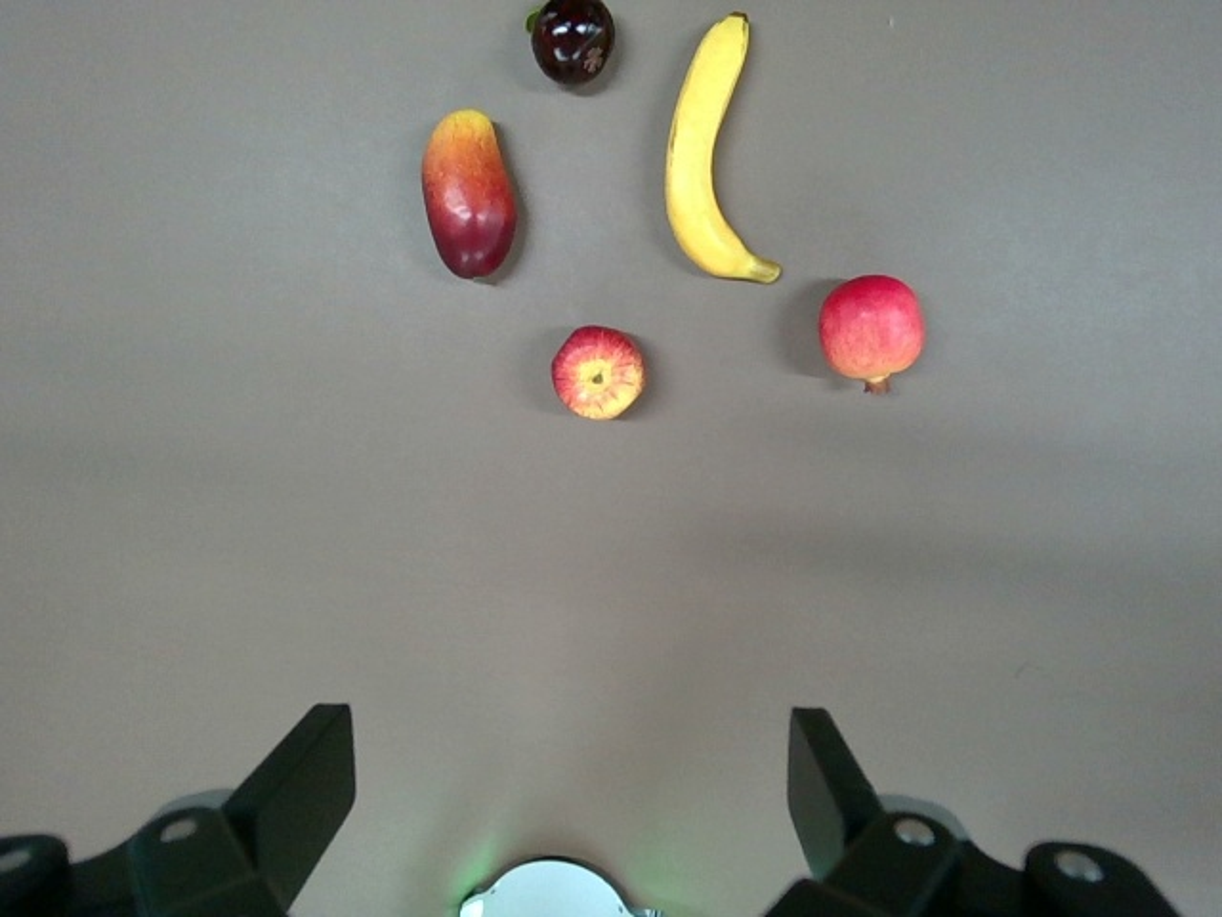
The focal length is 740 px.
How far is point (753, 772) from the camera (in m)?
0.690
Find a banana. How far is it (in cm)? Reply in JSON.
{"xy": [707, 237], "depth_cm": 55.6}
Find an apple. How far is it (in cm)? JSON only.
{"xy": [600, 363], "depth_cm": 55.6}
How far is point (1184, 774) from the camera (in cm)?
65.9
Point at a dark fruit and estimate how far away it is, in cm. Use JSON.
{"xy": [569, 29], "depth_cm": 51.6}
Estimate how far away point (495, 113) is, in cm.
58.0
